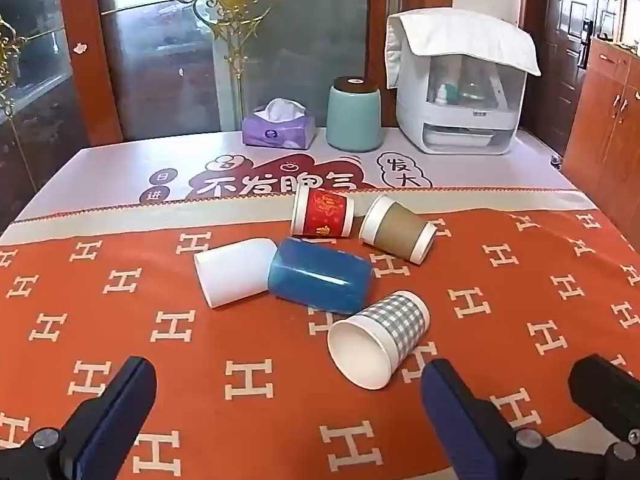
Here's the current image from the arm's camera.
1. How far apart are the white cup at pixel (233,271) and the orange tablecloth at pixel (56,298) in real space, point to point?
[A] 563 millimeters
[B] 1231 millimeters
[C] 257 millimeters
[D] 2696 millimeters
[C]
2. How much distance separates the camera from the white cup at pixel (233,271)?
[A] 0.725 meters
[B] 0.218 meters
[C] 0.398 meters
[C]
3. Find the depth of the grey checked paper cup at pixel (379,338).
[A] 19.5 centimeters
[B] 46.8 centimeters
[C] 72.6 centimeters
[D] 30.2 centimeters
[D]
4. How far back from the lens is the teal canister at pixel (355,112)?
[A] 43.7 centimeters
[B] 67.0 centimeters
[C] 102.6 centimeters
[B]
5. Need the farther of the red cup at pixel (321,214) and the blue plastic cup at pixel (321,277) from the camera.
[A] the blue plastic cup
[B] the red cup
[B]
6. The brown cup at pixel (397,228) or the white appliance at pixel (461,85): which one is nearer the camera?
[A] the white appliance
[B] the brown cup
[B]
